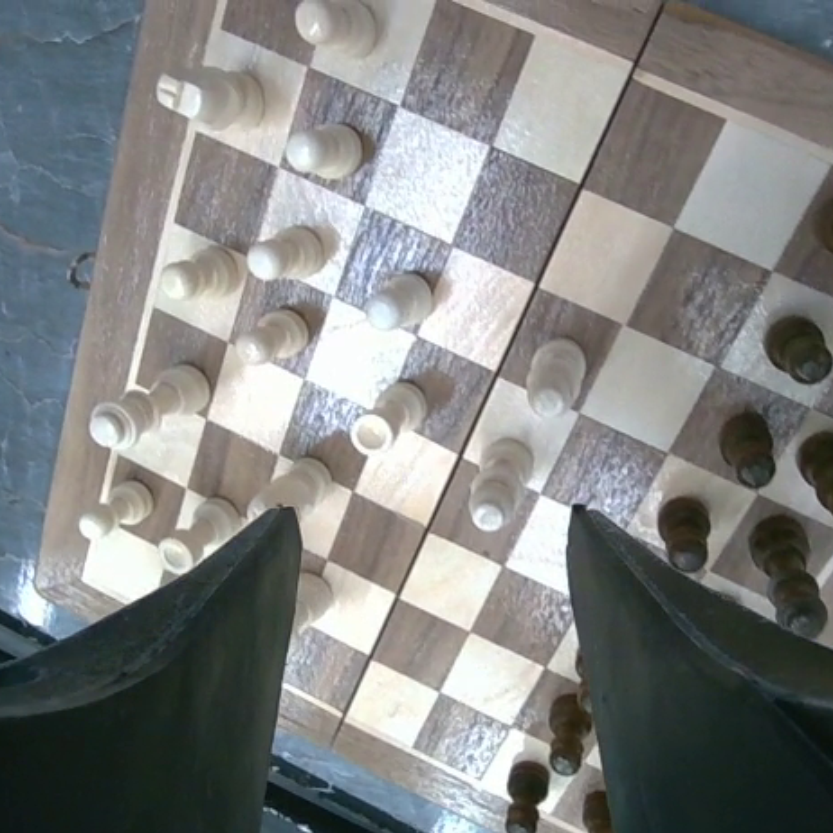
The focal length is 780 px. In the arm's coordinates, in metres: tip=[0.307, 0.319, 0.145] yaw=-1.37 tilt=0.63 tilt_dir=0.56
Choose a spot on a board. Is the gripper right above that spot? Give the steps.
Board: at (559, 152)
Going straight down, the gripper lands at: (516, 393)
Offset right in the picture ~ 0.012 m
Offset up in the picture ~ 0.072 m
Picture right, in the arm's axes = (cos(yaw), sin(yaw)) = (cos(-1.37), sin(-1.37)) = (0.199, -0.980)
Picture up, in the arm's axes = (-sin(yaw), cos(yaw)) = (0.980, 0.199)
Move = offset right * picture right + offset up * picture up = 0.012 * (0.199, -0.980) + 0.072 * (0.980, 0.199) = (0.073, 0.003) m
New position = tip + move = (0.307, 0.319) + (0.073, 0.003) = (0.380, 0.322) m
Distance to move = sqrt(0.073**2 + 0.003**2) = 0.073 m
Lined up (within 0.02 m)? 0.073 >= 0.02, so no
